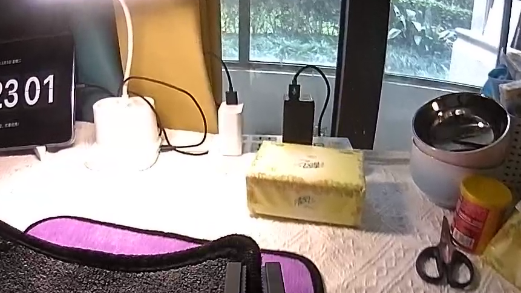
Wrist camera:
- the yellow tissue box real width: 11.8 cm
- the yellow tissue box distance from viewpoint: 36.6 cm
- the steel bowl near column 462, row 129 camera range: 38.8 cm
